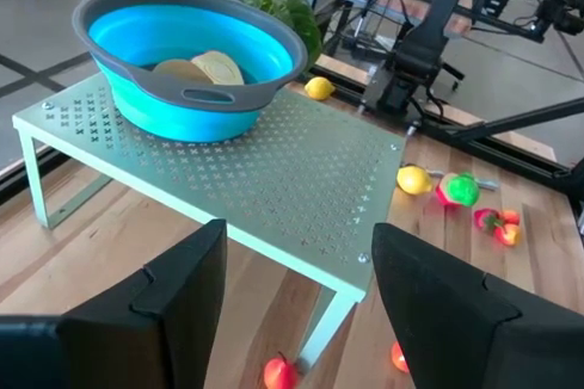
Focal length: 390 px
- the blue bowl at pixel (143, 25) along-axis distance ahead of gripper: 32.3 centimeters.
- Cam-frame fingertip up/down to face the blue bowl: Up.
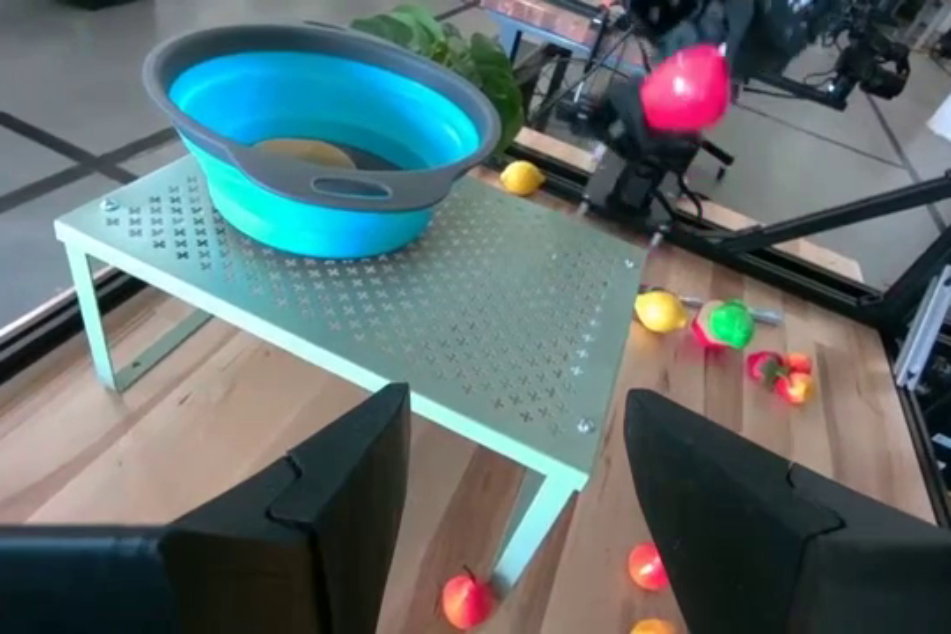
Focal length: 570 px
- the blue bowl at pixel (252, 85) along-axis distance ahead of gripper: 31.3 centimeters.
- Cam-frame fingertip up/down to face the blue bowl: Up.
